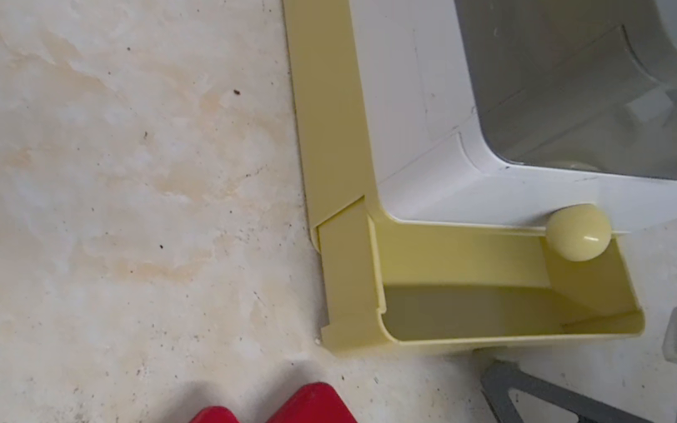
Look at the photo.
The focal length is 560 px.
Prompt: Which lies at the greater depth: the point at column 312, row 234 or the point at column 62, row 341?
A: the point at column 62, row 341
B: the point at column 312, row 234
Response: B

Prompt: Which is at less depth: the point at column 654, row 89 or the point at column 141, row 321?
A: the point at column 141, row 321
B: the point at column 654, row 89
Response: B

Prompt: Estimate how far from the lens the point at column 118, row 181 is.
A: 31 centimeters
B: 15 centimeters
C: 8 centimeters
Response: A

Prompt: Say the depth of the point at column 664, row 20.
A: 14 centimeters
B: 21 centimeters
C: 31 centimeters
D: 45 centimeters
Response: B

